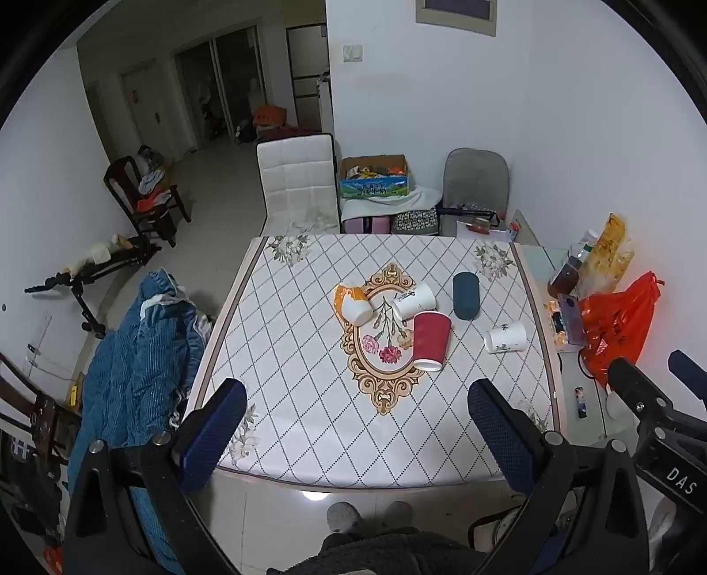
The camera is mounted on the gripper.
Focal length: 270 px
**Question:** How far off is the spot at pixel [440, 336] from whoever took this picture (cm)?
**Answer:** Approximately 54.7 cm

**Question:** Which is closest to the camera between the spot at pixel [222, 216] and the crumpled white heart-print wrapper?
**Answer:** Not in frame

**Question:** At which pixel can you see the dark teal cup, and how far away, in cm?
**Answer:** [466, 295], 61.8 cm

